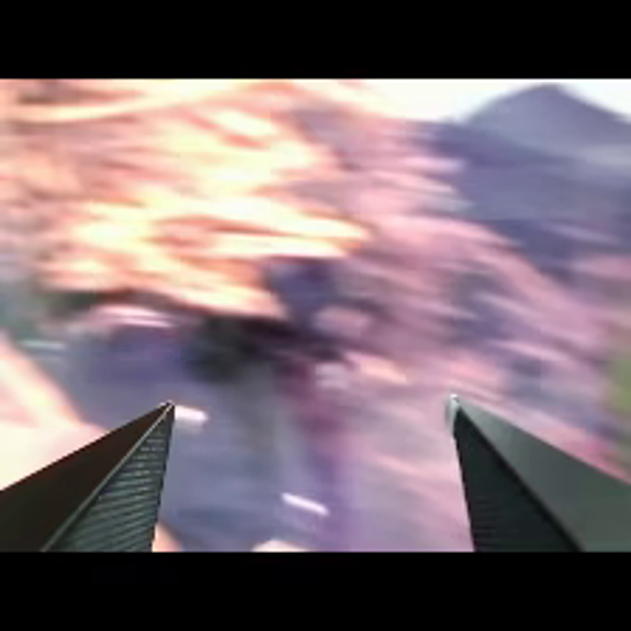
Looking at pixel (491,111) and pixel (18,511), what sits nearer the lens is pixel (18,511).
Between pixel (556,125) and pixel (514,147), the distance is 0.021 metres.
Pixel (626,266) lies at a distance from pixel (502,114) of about 0.091 metres.
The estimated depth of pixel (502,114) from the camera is 0.312 metres.
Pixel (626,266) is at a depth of 0.315 metres.
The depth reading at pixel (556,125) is 0.311 metres.
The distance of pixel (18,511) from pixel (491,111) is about 0.274 metres.
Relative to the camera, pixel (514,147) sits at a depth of 0.314 metres.
